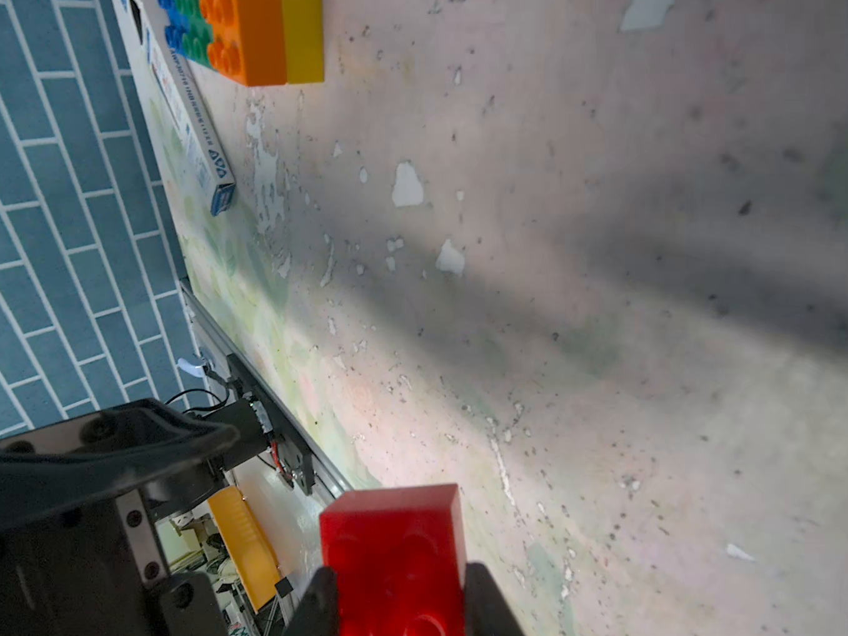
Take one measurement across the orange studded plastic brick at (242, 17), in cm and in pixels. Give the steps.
Real size ≈ 3.1 cm
Edge pixels: (207, 22), (281, 13)
Size in the image = √((281 - 207)² + (22 - 13)²) = 75 px
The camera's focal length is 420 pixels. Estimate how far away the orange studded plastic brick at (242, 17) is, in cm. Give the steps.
Distance from the camera = focal length × real size / size in the image = 420 × 3.1 / 75 = 17.4 cm
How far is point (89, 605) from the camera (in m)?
0.13
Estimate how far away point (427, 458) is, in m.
0.24
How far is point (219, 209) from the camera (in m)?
0.36
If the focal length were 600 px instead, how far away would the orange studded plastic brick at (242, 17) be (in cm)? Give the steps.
Distance from the camera = focal length × real size / size in the image = 600 × 3.1 / 75 = 24.8 cm
